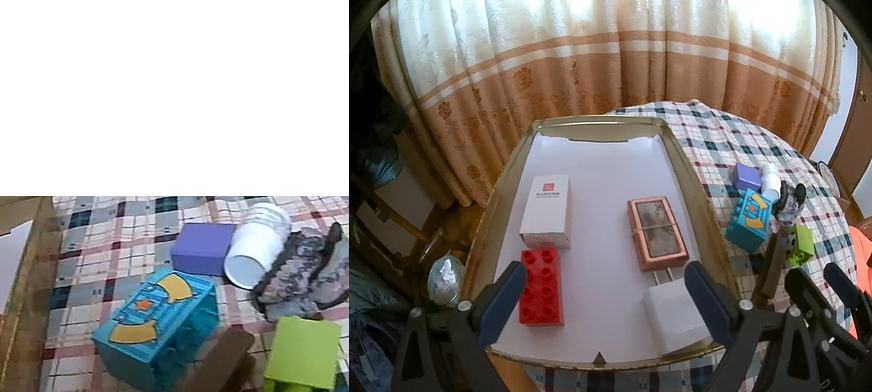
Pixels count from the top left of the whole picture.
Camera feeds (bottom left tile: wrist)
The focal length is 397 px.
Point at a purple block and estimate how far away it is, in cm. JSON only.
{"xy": [203, 247], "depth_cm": 26.0}
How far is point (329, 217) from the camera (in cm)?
28.8
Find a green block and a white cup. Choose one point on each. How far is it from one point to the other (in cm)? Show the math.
Green block: at (302, 364), depth ≈ 16.3 cm
White cup: at (254, 250), depth ≈ 22.9 cm
Offset in the image plane ≈ 5.7 cm
Depth offset = 22.9 - 16.3 = 6.6 cm
Straight-line distance = √(offset in the image plane² + depth offset²) = √(5.7² + 6.6²) = 8.7 cm
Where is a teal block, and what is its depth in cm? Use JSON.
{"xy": [155, 331], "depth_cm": 19.5}
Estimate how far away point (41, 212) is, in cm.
28.1
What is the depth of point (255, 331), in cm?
22.2
